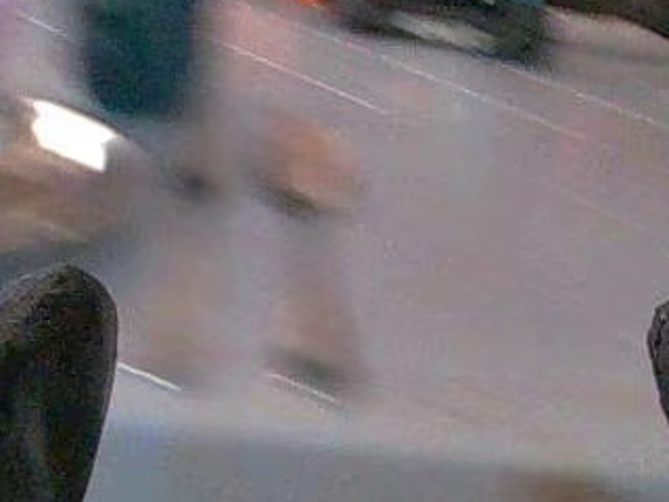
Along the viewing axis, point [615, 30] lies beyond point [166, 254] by 51.6 centimetres.
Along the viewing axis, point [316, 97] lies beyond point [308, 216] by 16.0 centimetres.
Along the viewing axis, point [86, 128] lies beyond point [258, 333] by 6.7 centimetres.
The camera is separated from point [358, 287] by 29.8 centimetres.
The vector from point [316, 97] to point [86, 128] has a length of 20.1 centimetres.
